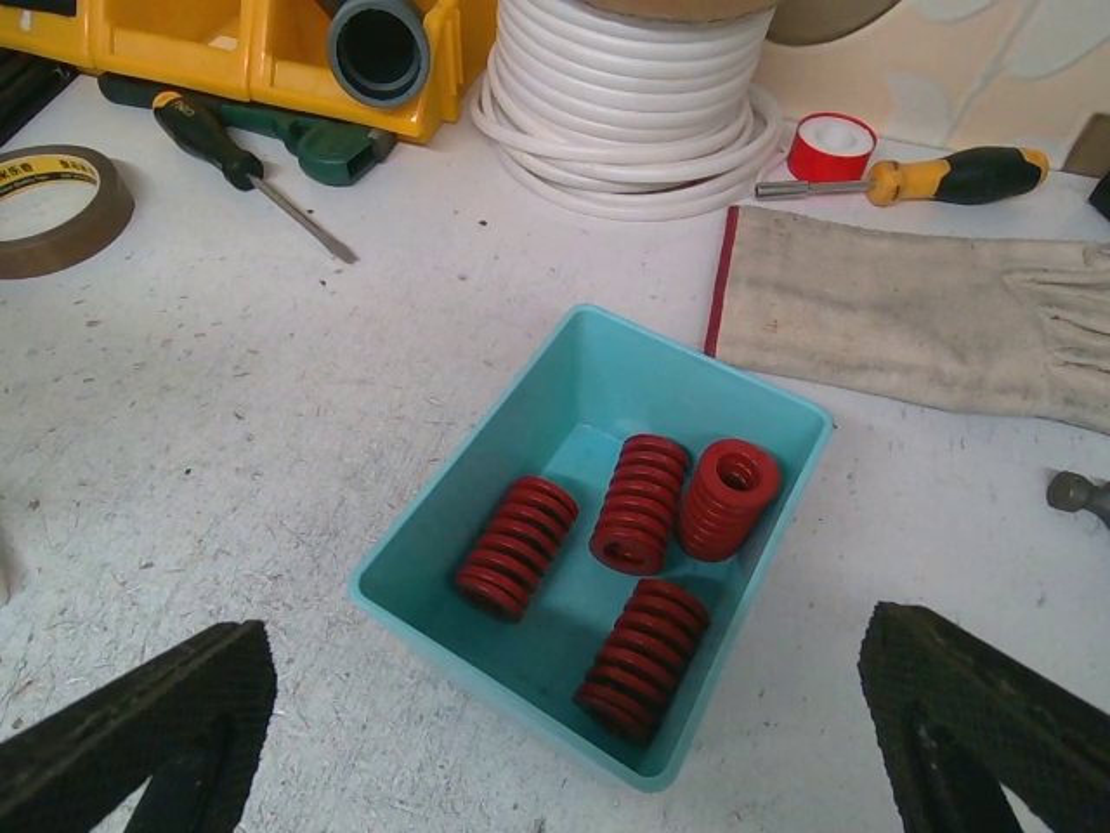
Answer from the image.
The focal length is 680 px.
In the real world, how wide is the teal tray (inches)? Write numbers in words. four inches
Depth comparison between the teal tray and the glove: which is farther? the glove
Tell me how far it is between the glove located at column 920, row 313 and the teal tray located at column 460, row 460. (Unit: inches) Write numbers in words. ten inches
